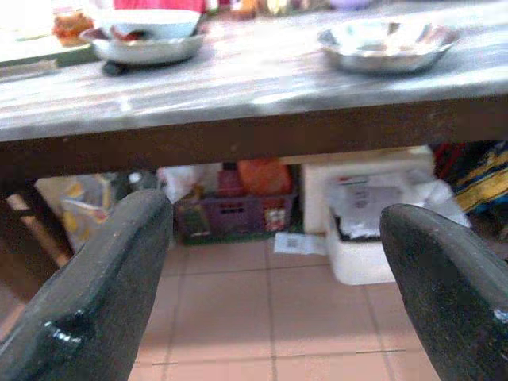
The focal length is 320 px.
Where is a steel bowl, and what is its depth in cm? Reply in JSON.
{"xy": [378, 39], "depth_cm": 43.0}
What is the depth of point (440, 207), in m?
0.847
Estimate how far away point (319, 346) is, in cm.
85.3
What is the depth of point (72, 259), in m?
0.066
